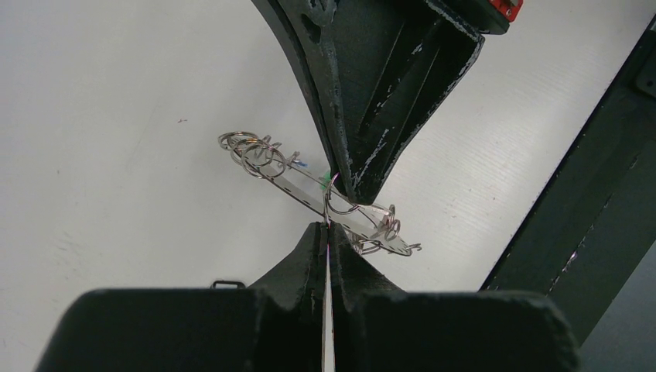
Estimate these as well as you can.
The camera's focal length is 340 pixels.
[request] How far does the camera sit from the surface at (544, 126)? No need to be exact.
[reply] 37 centimetres
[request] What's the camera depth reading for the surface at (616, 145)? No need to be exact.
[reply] 37 centimetres
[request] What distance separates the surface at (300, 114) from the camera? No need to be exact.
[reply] 40 centimetres
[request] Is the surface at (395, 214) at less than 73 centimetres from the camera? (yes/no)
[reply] yes
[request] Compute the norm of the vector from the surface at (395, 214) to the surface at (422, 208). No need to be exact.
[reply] 3 centimetres
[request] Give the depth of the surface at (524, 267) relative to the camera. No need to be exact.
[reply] 39 centimetres
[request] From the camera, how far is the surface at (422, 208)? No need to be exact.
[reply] 39 centimetres
